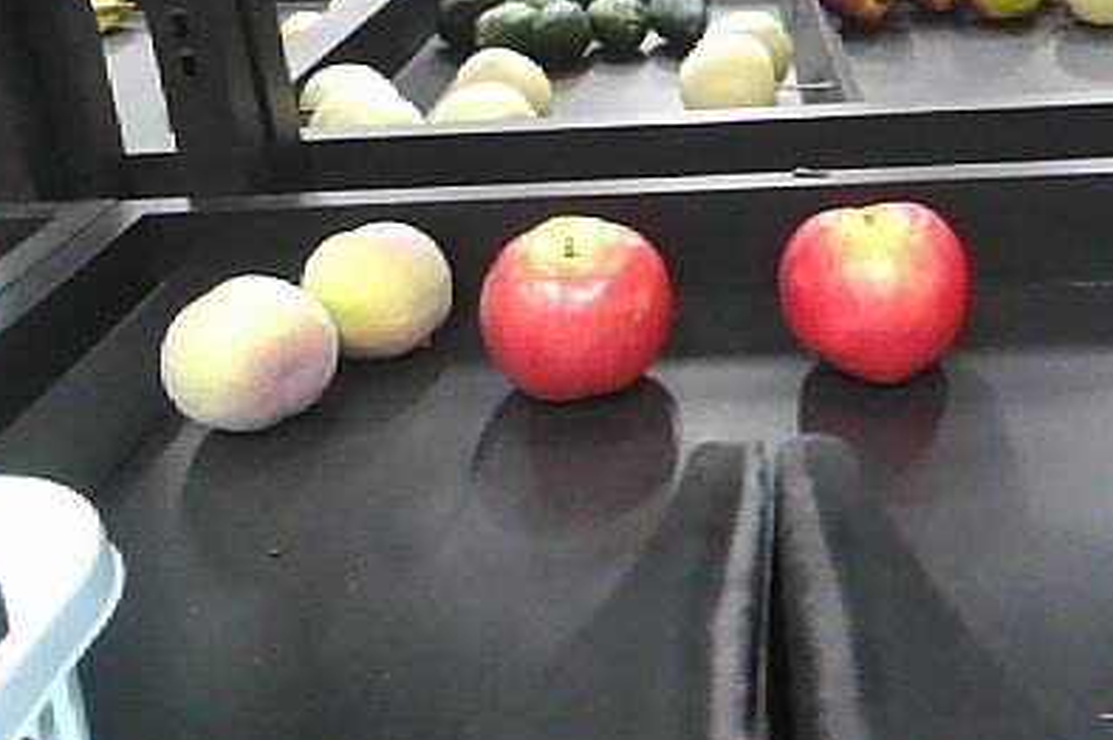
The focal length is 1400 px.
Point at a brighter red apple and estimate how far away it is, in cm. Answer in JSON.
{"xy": [577, 300], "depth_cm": 68.7}
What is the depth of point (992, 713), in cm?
7.7
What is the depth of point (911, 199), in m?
0.81
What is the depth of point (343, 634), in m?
0.56
